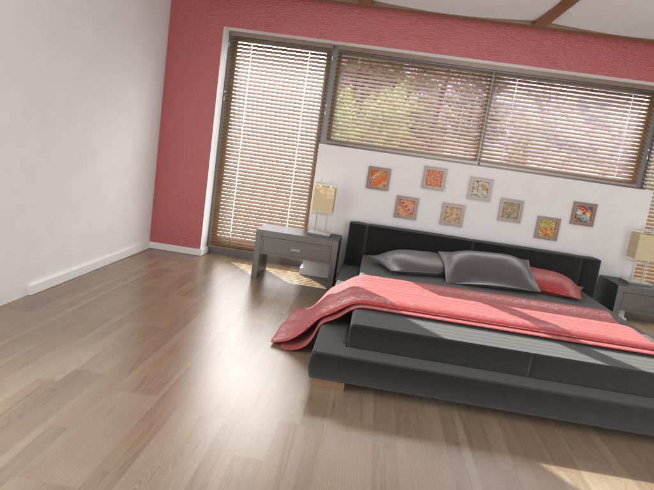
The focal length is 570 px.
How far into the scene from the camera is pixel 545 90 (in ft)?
16.8

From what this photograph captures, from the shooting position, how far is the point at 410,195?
503 cm

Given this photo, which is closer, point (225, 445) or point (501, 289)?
point (225, 445)

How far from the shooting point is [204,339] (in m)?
3.24

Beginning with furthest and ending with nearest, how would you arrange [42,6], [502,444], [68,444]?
1. [42,6]
2. [502,444]
3. [68,444]

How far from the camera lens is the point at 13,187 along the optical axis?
326cm

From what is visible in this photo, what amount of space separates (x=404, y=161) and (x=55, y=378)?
11.1 ft

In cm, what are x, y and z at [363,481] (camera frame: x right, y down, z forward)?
(13, 86, 206)

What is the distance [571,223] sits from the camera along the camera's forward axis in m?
4.93

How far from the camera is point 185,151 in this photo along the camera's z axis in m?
5.26

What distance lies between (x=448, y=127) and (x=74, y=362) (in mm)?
3771

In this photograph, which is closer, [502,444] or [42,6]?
[502,444]

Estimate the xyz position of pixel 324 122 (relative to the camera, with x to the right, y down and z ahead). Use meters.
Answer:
(-0.02, -1.15, 5.30)

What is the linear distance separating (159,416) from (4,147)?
185cm

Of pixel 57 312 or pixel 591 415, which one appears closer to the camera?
pixel 591 415

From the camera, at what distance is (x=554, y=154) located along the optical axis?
514 cm

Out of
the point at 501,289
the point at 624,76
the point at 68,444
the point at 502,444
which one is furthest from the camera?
the point at 624,76

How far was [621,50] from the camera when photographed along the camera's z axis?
4779 mm

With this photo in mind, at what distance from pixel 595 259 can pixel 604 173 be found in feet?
2.82

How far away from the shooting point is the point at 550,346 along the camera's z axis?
9.79ft

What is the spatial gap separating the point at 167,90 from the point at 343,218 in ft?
6.53

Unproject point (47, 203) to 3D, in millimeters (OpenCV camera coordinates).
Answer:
(-1788, -268, 3625)

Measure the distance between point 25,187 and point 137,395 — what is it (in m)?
1.66
